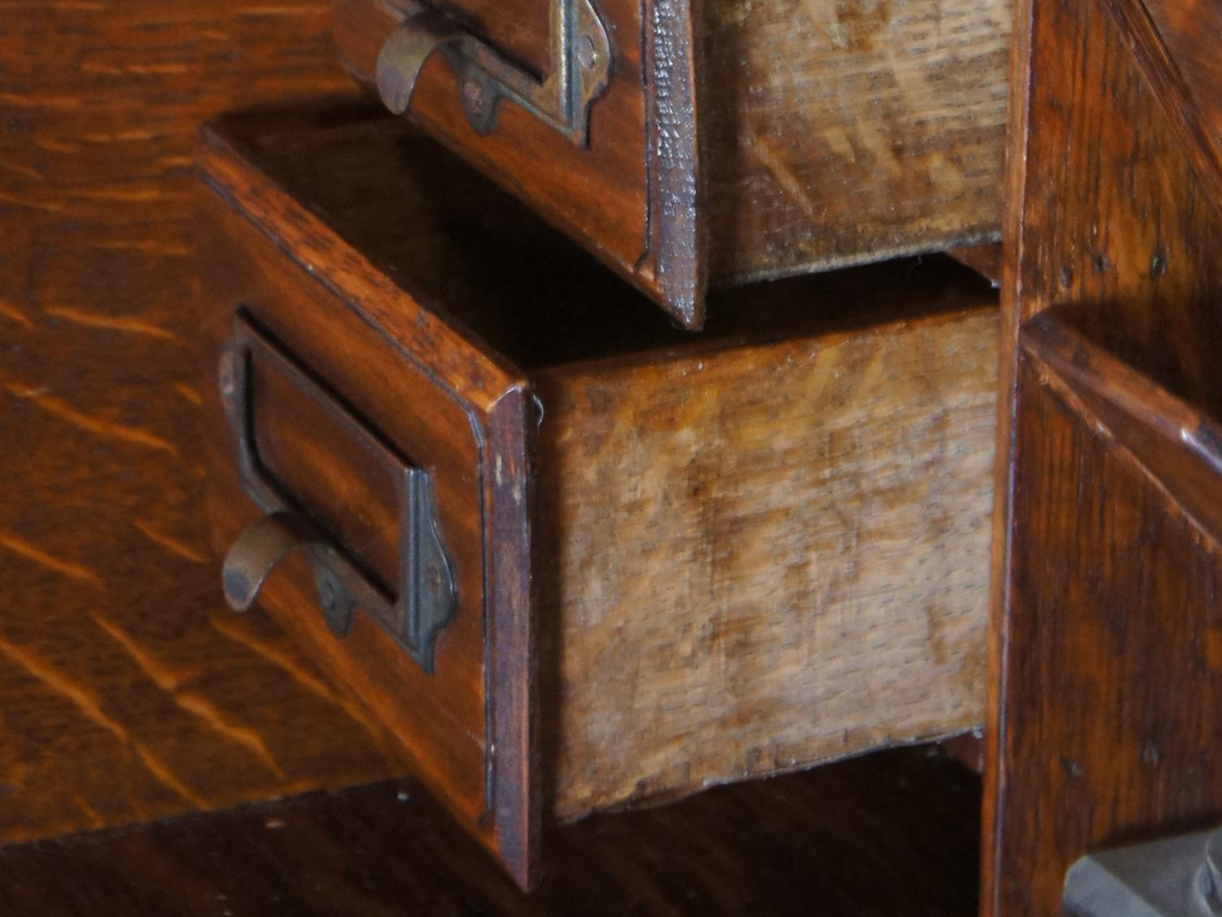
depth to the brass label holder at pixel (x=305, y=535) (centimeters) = 82.5
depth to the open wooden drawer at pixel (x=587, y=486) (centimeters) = 76.8
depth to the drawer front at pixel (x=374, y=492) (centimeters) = 80.4
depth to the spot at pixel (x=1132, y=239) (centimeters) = 76.9
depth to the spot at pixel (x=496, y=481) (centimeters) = 76.0
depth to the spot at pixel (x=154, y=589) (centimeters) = 88.1
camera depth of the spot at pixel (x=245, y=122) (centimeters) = 87.3
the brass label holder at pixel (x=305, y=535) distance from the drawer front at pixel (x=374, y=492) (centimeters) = 2.7
